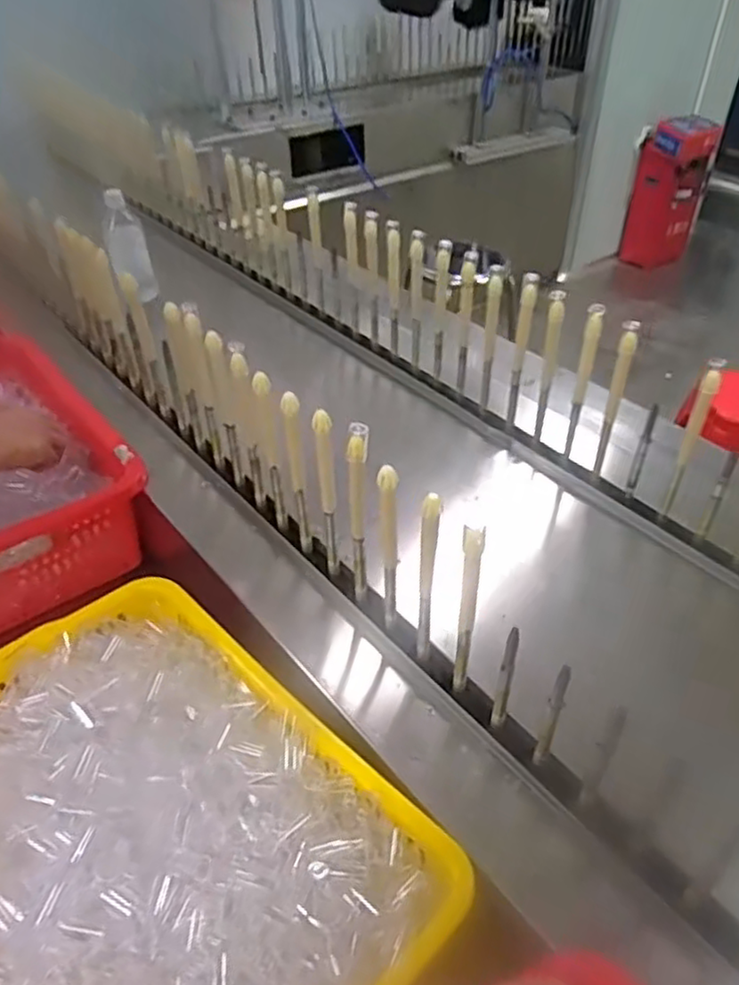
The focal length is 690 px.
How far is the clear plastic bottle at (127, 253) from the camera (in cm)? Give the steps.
Endpoints: (108, 188), (145, 304)
Actual span: about 21.2 cm
Span in the image = sqrt((145 - 108)^2 + (304 - 188)^2) = 122 px
Distance from the camera = focal length * actual span / span in the image = 690 * 21.2 / 122 = 119.9 cm
